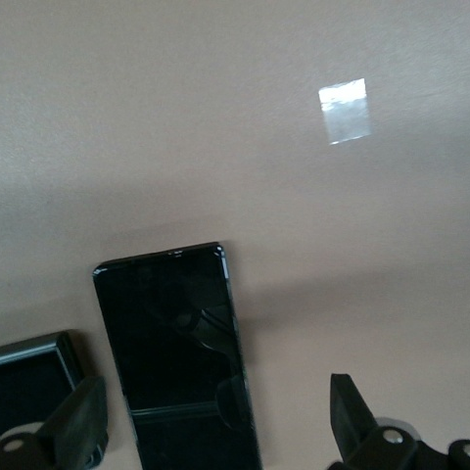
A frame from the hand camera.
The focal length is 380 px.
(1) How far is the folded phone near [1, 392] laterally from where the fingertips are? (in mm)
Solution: Just about 123mm to the left.
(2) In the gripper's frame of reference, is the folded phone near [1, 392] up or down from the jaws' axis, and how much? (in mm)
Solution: You'd move 25mm down.
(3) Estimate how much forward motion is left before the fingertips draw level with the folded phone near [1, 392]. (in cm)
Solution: 4.0cm ahead.
